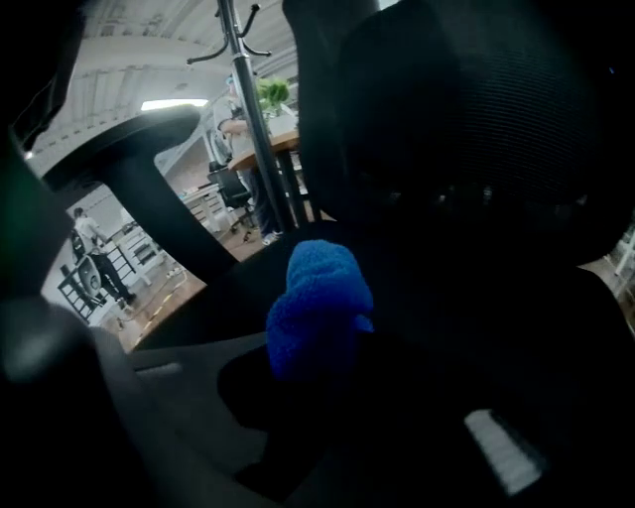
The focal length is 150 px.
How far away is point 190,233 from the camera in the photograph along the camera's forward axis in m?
0.16

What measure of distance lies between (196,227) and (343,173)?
0.687 feet

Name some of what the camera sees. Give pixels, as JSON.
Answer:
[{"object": "bunched blue cloth", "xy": [318, 308]}]

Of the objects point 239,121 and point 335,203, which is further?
point 239,121

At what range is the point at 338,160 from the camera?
178 mm

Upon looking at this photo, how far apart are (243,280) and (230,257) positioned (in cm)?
7.2

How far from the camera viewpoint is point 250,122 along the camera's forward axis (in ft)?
0.93

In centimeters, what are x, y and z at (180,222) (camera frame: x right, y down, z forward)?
(-17.1, -3.5, 14.4)

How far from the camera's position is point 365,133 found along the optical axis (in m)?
0.14

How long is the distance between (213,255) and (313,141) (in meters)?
0.21

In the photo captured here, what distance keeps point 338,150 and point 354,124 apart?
3.9cm

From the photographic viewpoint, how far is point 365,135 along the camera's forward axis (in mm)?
137

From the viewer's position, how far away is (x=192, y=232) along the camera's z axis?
6.27 inches

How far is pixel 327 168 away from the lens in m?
0.20

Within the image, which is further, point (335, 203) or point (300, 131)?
point (335, 203)

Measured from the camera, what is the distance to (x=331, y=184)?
8.43 inches

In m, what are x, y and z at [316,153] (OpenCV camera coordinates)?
(-0.004, -0.136, 0.186)

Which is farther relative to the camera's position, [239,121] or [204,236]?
[239,121]
